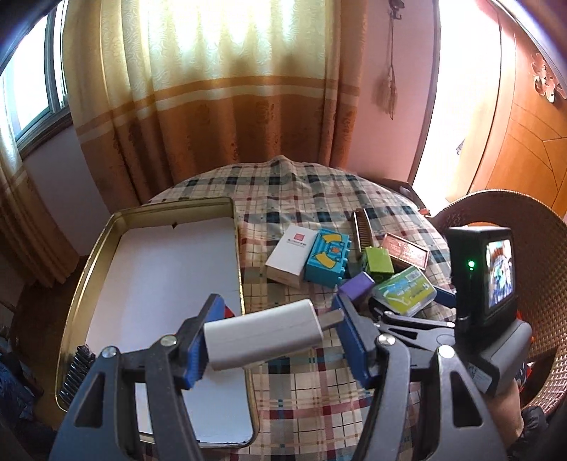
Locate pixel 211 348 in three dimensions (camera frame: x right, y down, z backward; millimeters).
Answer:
(-26, 41, -74)

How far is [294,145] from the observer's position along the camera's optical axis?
690 millimetres

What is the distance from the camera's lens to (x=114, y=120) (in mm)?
449

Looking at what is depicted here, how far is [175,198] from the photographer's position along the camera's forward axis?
36.2 cm

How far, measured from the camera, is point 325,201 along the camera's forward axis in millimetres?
357

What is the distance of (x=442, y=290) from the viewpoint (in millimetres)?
196

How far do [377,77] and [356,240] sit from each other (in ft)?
2.487

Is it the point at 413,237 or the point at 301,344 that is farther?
the point at 413,237

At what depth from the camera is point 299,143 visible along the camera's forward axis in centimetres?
67.6

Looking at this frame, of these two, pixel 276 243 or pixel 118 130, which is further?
pixel 118 130

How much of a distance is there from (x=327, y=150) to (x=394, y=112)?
15.52 inches

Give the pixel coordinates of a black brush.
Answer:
[76, 372]

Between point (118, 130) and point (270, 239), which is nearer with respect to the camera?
point (270, 239)

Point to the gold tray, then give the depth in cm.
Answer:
[170,209], 28.6 cm

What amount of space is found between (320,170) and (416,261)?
268mm

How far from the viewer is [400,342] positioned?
2.76 inches

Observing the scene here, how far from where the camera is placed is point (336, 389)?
0.531 ft

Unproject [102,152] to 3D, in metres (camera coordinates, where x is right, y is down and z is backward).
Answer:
(-0.557, -0.287, -0.475)

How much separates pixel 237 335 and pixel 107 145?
731 millimetres

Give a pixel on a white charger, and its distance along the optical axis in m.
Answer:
(262, 333), 0.078 m
